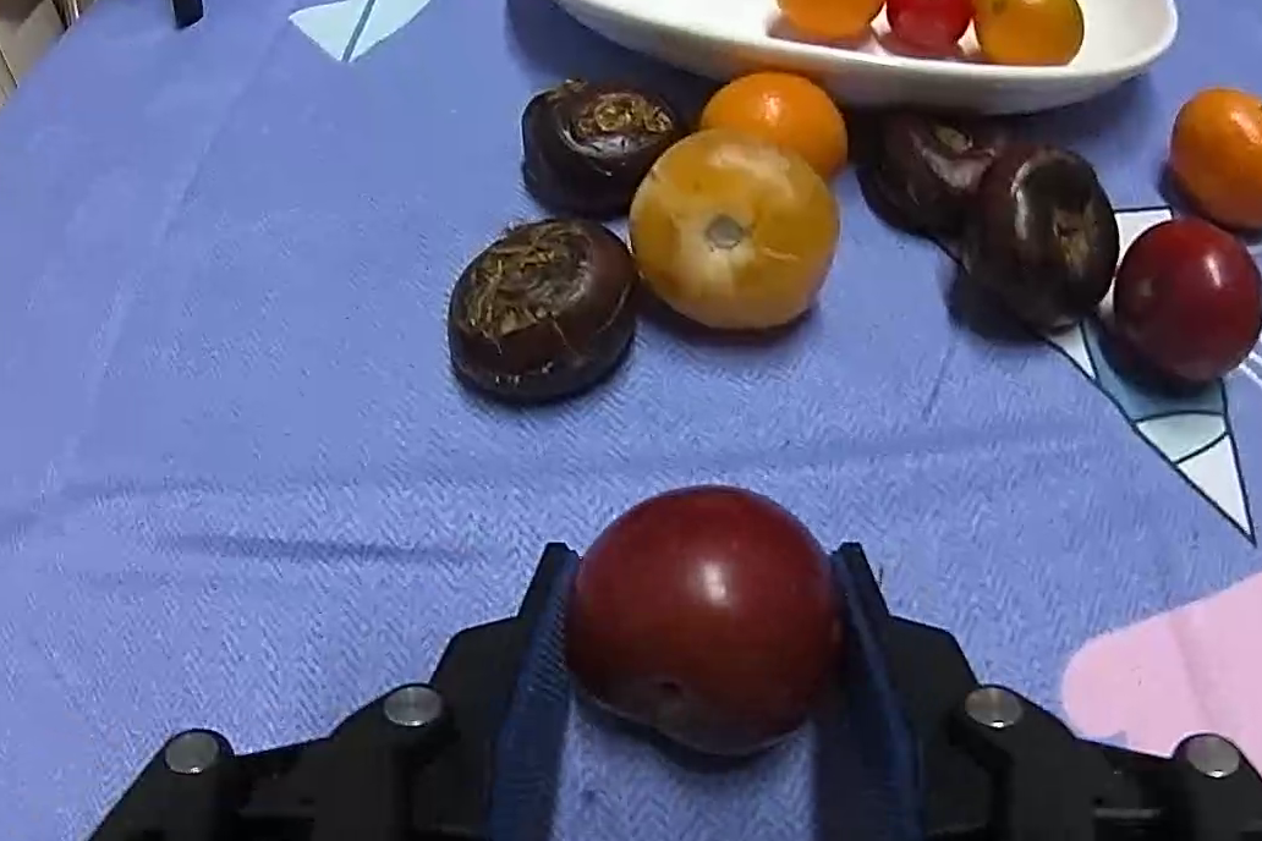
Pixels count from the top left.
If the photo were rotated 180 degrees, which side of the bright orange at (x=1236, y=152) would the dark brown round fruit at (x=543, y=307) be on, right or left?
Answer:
right
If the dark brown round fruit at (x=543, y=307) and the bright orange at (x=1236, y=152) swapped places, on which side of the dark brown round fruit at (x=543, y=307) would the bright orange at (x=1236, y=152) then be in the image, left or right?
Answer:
left
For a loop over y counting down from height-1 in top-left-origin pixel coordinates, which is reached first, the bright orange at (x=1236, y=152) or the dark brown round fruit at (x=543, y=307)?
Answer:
the dark brown round fruit
